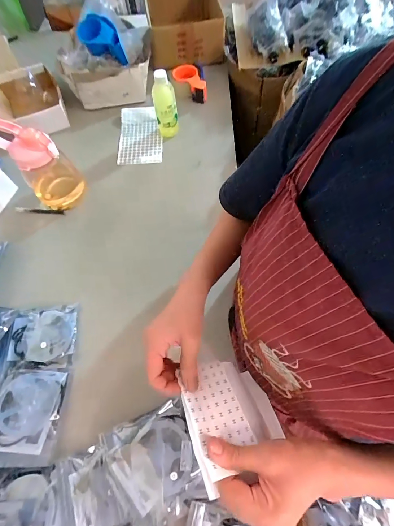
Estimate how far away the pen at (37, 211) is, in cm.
66.3
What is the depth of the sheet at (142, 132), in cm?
76.2
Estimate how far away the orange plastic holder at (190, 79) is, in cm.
81.2
